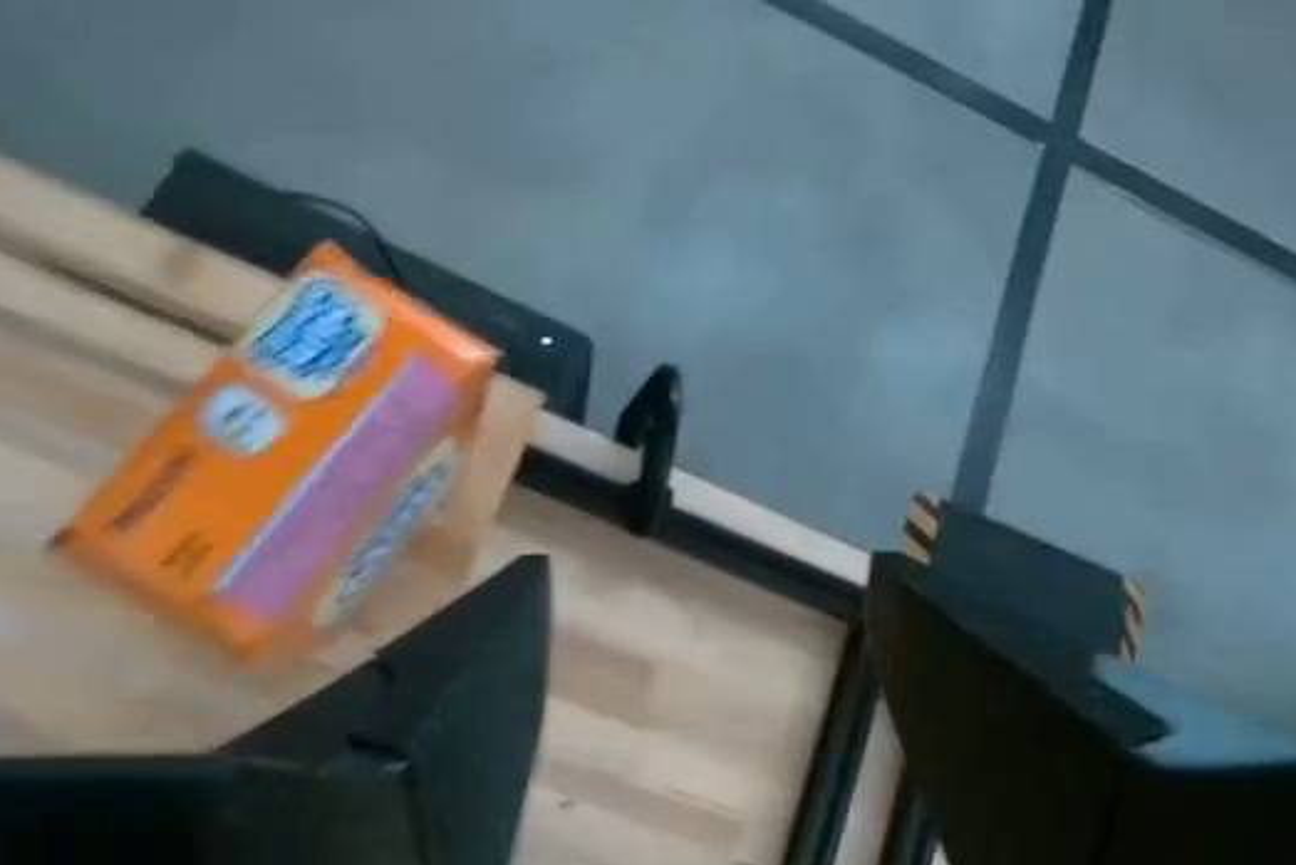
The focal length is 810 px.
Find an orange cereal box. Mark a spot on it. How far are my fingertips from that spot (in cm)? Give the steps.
Where the fingertips would meet: pixel (721, 583), depth ≈ 10.9 cm
Orange cereal box: pixel (246, 521), depth ≈ 13.4 cm
Ahead = object depth − fingertip depth = 13.4 − 10.9 = 2.5 cm
Right of the fingertips ≈ -7.7 cm
Down from the fingertips ≈ -0.6 cm
Total distance = √(ahead² + right² + down²) = √(2.5² + (-7.7)² + (-0.6)²) = 8.1 cm
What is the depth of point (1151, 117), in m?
1.734
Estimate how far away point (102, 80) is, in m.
1.247
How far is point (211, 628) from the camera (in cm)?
13.3
